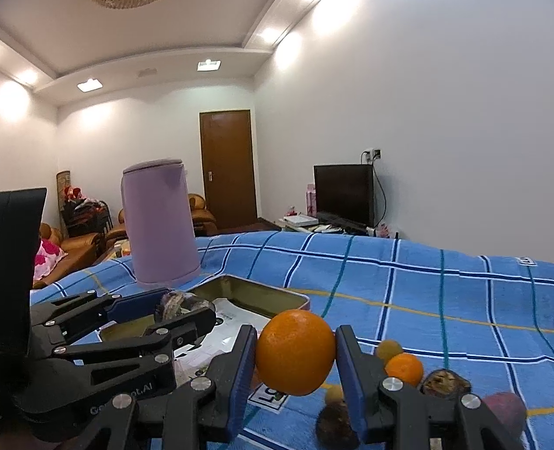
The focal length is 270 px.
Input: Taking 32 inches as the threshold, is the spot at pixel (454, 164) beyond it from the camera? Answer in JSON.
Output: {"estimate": true}
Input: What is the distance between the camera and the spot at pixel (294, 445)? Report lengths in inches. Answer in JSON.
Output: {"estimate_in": 6}
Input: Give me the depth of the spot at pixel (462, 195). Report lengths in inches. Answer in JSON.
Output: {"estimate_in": 46}
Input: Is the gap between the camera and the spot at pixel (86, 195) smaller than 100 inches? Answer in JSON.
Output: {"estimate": false}
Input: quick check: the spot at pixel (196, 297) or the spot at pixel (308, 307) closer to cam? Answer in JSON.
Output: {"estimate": "spot at pixel (196, 297)"}
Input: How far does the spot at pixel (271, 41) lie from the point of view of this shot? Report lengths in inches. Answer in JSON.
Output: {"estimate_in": 123}
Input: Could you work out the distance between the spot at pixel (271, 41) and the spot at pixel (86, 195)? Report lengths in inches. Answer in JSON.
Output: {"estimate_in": 143}
